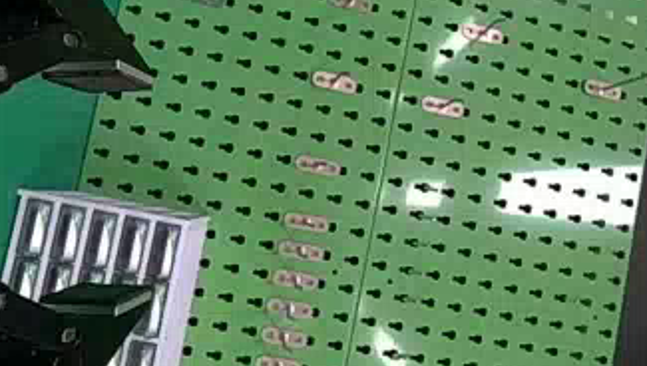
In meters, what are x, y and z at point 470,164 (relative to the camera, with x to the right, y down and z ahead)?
(0.266, -0.034, 0.769)

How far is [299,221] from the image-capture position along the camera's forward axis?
2.432 ft

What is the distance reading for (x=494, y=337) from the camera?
76.3 cm

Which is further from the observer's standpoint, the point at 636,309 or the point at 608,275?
the point at 636,309

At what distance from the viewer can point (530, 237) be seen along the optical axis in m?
0.775

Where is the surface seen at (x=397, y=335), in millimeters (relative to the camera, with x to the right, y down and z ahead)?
(130, 268, 749)

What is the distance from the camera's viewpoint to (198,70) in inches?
29.03

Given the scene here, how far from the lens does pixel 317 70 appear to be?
2.469ft

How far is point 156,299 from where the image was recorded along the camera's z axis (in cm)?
56.7

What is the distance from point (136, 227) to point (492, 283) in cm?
60.0

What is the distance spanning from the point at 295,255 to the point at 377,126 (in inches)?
10.51

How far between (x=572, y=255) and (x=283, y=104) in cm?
59.7

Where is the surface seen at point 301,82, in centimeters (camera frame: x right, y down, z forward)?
(-3.7, -17.5, 74.9)

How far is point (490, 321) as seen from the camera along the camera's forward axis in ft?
2.506

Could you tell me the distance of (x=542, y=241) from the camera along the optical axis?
79.0 centimetres

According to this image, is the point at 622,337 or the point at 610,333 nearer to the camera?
the point at 610,333

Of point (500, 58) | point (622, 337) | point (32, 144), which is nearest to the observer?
point (32, 144)

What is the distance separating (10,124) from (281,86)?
390 mm

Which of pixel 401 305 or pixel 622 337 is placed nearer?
pixel 401 305

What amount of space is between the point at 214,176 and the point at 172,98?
0.148 m

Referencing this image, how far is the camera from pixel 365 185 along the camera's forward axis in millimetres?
753

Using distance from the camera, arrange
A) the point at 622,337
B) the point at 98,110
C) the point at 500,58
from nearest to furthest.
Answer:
the point at 98,110 → the point at 500,58 → the point at 622,337

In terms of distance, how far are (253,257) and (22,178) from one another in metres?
0.349
